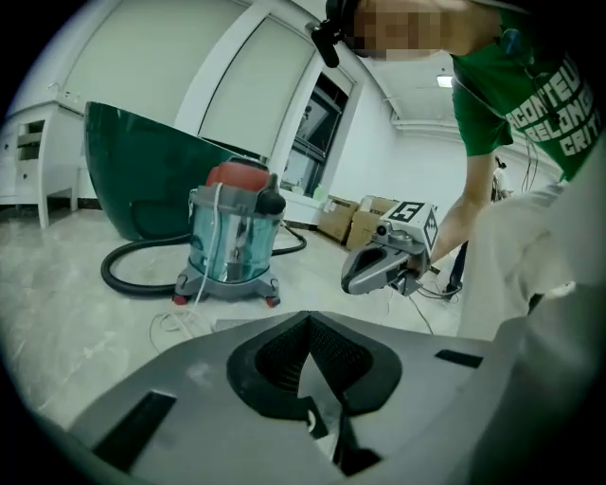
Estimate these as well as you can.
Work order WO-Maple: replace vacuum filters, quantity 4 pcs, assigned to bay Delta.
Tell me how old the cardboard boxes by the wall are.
I can't tell the boxes' age from the photo.

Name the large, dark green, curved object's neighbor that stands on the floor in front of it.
the vacuum cleaner

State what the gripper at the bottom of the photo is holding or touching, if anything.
a shiny, flat, pointed metal object

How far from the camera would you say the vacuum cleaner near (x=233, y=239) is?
Looks like 368 mm.

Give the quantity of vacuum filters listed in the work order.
4 pcs

